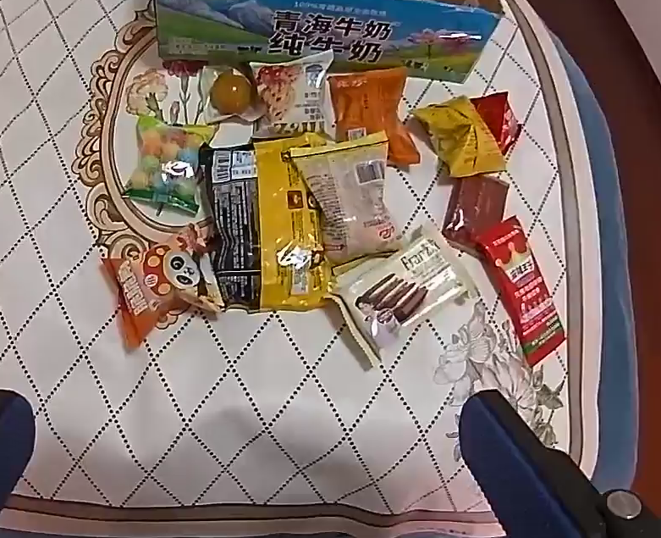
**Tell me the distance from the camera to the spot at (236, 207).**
Maybe 0.453 m.

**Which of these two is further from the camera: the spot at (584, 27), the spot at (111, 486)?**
Farther: the spot at (584, 27)

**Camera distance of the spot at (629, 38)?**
Approximately 1.898 m.

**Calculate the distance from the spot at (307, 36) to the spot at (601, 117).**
Approximately 0.392 m.

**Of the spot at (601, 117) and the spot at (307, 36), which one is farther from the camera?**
I think the spot at (601, 117).

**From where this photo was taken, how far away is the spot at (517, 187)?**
Roughly 0.521 m from the viewpoint.

